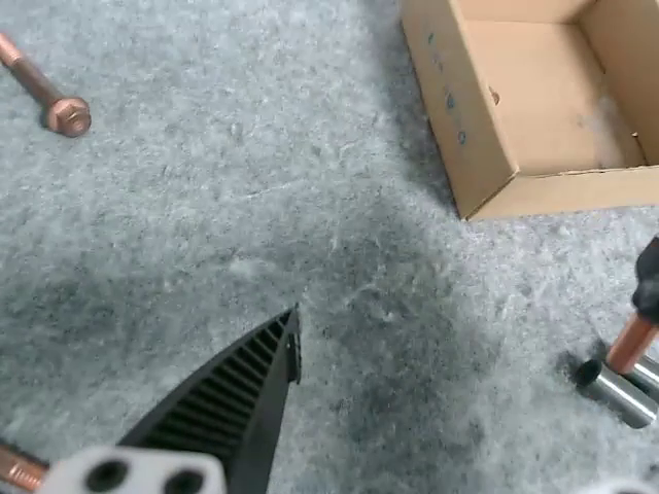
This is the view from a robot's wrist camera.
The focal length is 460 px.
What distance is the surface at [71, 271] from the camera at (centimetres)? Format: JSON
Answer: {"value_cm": 20.3}
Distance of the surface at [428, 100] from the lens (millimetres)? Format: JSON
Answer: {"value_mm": 280}
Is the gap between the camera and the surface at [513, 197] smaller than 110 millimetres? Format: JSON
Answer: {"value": false}
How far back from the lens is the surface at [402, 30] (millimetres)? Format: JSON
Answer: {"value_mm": 306}
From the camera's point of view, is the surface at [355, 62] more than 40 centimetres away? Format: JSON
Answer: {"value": false}
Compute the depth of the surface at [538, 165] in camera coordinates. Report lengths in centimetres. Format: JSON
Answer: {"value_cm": 28.4}
